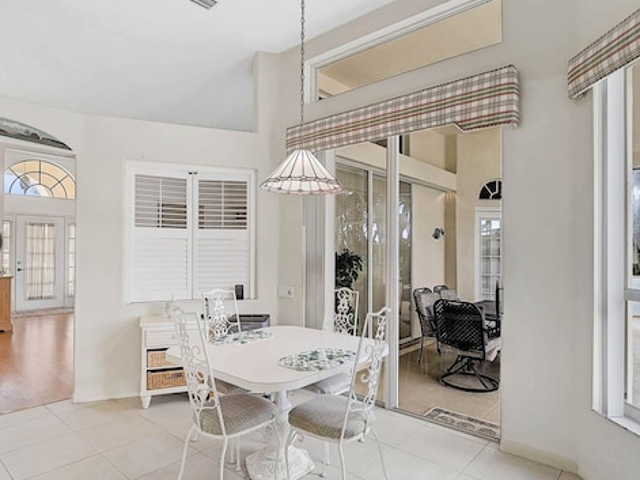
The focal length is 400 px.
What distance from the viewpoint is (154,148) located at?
3926 millimetres

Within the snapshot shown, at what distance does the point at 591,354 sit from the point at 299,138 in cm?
298

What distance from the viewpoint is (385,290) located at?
3.81 m

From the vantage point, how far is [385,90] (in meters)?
3.52

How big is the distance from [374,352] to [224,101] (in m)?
4.66

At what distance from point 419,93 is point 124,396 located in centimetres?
375

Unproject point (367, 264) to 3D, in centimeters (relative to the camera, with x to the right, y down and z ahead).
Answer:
(51, 27, 436)

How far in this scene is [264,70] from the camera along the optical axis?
436 cm

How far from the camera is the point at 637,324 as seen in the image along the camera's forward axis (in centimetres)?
228

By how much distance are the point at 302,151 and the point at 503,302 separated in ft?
5.86

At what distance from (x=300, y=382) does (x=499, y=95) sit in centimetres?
228

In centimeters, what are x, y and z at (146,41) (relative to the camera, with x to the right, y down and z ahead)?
(-176, -199, 407)

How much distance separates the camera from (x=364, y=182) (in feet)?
14.5

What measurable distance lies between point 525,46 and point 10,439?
4605 mm

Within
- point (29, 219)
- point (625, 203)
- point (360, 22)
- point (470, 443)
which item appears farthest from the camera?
point (29, 219)

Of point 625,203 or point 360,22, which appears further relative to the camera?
point 360,22

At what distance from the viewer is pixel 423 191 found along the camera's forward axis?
5.02 metres

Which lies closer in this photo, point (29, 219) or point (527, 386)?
point (527, 386)

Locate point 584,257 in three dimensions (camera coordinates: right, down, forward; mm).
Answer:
(1620, 112, 2488)

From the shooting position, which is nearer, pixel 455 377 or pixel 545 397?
pixel 545 397

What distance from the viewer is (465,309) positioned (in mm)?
3888

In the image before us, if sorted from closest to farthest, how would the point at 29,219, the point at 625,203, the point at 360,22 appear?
the point at 625,203
the point at 360,22
the point at 29,219

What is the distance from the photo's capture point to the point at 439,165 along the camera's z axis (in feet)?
16.3
